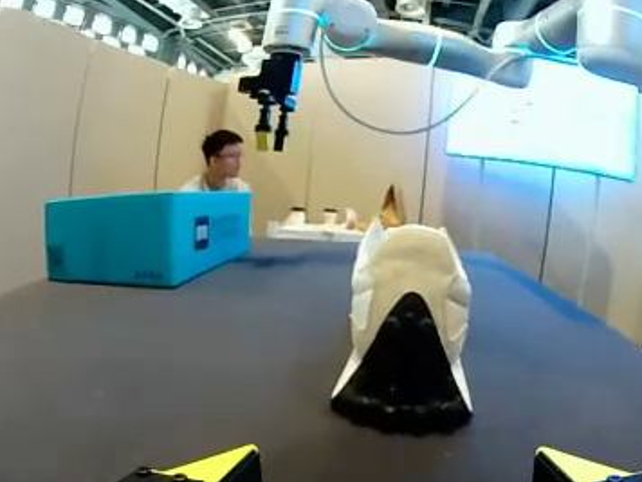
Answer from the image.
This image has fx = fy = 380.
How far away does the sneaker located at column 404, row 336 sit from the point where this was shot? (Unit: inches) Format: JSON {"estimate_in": 8.0}
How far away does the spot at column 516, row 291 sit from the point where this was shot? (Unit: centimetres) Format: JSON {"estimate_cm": 60.3}
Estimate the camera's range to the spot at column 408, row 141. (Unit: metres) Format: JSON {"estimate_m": 2.379}
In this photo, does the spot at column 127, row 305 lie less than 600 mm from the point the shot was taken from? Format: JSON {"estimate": true}
